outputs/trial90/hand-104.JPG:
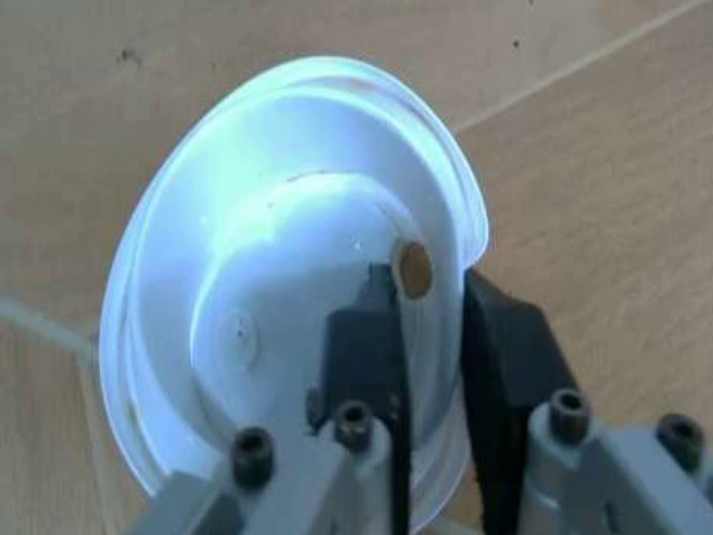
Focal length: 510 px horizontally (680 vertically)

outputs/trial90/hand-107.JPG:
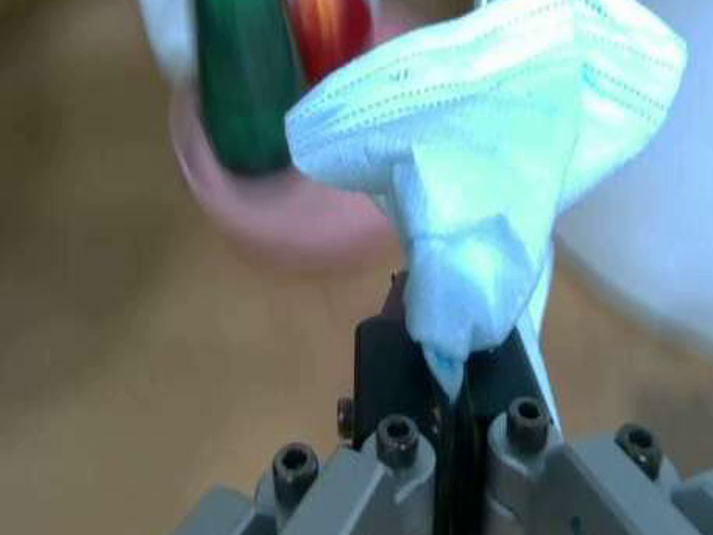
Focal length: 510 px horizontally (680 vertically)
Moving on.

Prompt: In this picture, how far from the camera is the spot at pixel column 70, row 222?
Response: about 402 millimeters

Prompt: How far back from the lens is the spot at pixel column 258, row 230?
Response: about 363 millimeters

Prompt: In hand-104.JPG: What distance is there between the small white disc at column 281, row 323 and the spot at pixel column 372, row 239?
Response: about 30 millimeters

